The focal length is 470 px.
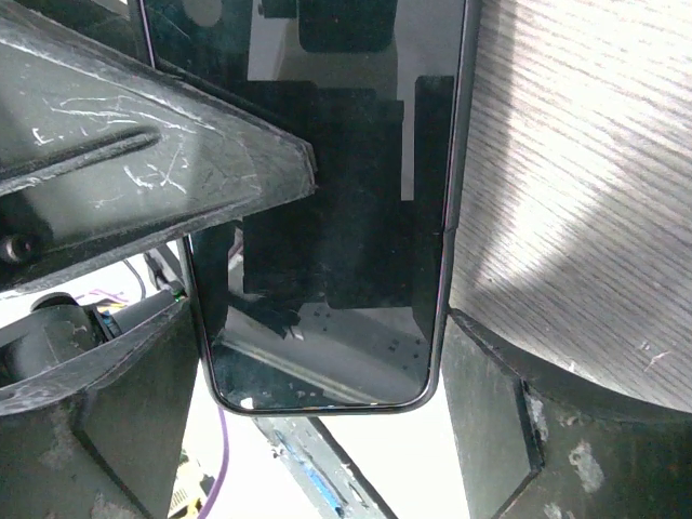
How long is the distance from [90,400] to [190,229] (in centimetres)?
4.5

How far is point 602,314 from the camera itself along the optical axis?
4.47 inches

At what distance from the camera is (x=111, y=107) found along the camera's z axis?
98mm

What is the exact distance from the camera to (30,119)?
0.323 ft

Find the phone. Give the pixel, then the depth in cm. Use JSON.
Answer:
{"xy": [334, 216], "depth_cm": 11.9}

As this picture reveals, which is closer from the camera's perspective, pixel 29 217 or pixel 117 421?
pixel 117 421

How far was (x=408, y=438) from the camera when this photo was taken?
21.3cm

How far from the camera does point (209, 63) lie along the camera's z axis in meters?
0.104

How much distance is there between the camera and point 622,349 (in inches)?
4.46

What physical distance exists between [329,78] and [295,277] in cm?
5.1

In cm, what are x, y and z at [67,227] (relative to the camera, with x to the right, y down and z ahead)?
(-6.8, -0.8, 11.2)

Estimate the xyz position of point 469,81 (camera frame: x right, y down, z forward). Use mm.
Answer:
(28, -41, 107)

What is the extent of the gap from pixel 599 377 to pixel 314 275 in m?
0.078

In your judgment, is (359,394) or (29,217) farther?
(359,394)

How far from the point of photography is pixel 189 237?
122 millimetres

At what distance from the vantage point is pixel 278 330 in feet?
0.438

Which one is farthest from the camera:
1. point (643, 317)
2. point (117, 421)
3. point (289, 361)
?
point (289, 361)

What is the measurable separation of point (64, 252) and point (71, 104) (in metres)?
0.036
